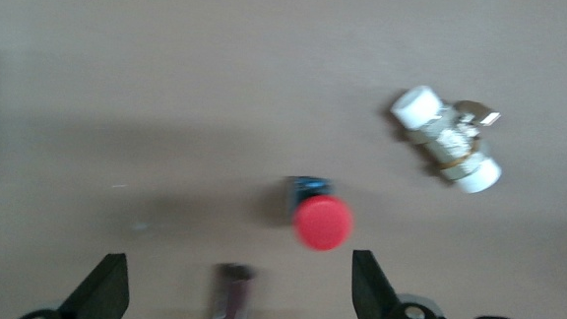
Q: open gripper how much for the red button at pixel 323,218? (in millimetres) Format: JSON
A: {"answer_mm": 39}
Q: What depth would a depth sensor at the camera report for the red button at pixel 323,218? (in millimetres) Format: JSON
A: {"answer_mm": 259}
